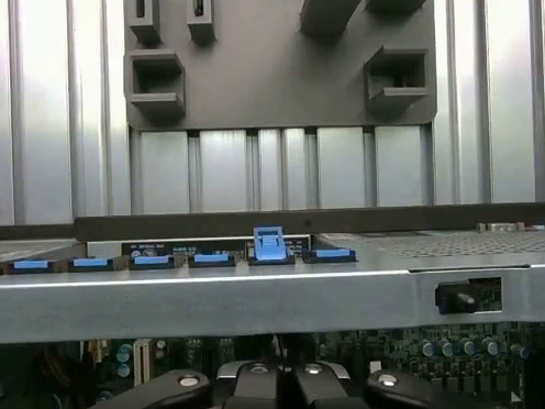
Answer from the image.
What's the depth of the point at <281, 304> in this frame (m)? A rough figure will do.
It's 0.13m away.
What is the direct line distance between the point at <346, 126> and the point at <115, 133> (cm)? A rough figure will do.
Close to 16cm.
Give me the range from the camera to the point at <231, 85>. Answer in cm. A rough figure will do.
29cm from the camera.
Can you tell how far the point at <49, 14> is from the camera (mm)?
Maybe 289mm.
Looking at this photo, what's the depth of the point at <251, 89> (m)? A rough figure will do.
It's roughly 0.29m from the lens.
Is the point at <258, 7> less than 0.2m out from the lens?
No.
